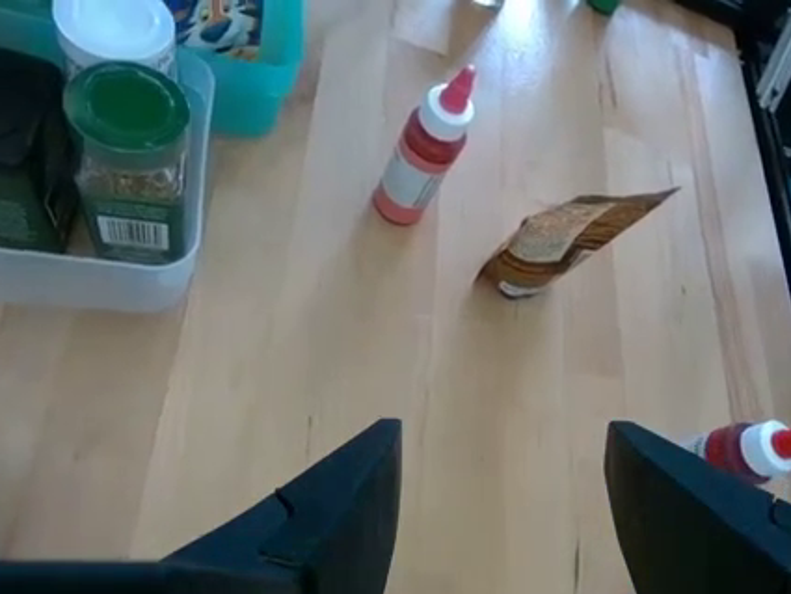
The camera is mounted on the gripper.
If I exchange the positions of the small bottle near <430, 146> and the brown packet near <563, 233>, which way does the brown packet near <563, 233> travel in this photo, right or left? left
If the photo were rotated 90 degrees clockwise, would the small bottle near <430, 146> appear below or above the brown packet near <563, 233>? above
